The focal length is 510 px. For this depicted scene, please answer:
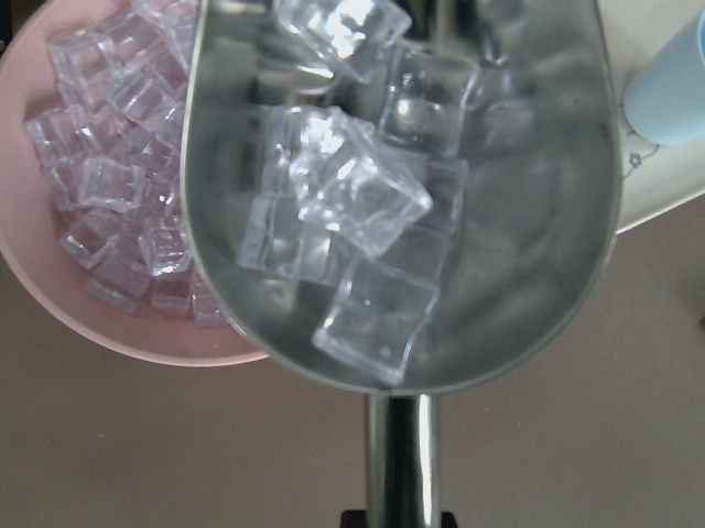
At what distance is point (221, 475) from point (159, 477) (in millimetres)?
36

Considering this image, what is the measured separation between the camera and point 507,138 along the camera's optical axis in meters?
0.129

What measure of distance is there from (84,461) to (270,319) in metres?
0.247

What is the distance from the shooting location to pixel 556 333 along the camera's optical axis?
109mm

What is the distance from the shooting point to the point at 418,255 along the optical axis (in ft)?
0.414

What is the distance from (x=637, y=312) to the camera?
0.342 meters

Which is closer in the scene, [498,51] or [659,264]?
[498,51]

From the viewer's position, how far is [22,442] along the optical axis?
0.950ft

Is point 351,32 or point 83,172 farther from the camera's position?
point 83,172

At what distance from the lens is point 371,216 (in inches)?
4.99

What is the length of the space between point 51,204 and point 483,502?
0.970 feet

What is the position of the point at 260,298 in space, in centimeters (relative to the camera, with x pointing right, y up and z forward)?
(-2.1, -0.8, 11.5)

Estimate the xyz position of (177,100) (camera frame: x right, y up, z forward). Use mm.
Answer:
(-89, 82, 259)

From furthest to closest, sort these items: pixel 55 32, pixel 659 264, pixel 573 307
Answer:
pixel 659 264
pixel 55 32
pixel 573 307

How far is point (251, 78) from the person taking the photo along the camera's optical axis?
0.125 meters

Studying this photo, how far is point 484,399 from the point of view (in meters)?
0.322

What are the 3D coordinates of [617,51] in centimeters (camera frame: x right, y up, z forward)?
(18.9, 15.2, 36.4)

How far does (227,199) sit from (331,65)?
44mm

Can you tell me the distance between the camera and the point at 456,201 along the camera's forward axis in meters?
0.130

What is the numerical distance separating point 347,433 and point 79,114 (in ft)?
0.746

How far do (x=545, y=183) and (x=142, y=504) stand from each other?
0.938 feet

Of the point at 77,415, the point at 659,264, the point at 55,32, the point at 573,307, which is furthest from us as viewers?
the point at 659,264

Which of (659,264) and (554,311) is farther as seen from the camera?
(659,264)
